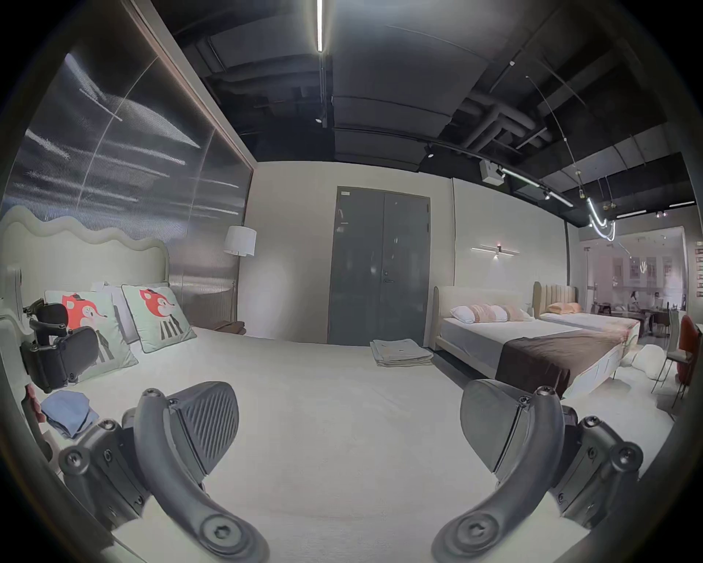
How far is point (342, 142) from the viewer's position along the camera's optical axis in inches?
94.63

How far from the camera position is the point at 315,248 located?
2857mm

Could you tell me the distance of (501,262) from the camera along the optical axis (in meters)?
3.024

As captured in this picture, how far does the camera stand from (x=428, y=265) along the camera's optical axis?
2961 millimetres

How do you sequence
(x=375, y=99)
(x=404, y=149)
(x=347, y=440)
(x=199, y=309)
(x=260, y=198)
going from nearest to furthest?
(x=347, y=440)
(x=375, y=99)
(x=199, y=309)
(x=404, y=149)
(x=260, y=198)

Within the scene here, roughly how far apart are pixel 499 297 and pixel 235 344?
3489mm

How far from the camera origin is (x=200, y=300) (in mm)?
1863

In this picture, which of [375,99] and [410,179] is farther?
[410,179]

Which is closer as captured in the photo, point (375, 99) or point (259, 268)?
point (375, 99)

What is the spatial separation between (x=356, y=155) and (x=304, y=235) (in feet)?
4.717

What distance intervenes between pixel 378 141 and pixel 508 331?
2.767 m

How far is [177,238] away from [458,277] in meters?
3.618

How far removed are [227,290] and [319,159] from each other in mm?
2350

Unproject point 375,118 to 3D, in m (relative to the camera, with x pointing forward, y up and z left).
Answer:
(1.894, 1.869, -0.277)

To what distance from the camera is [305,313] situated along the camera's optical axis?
2.836m

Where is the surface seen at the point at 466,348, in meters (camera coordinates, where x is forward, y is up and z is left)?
(2.006, -0.725, -1.268)

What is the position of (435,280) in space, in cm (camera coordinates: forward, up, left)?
(296.5, 2.8, -126.1)

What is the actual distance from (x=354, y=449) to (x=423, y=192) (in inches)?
132.11

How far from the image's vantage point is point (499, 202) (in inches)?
120.11

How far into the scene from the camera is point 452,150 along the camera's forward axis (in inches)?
119.12

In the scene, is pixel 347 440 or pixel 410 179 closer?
pixel 347 440

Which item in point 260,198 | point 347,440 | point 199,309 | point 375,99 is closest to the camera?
point 347,440

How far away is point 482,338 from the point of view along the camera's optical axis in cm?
175.3
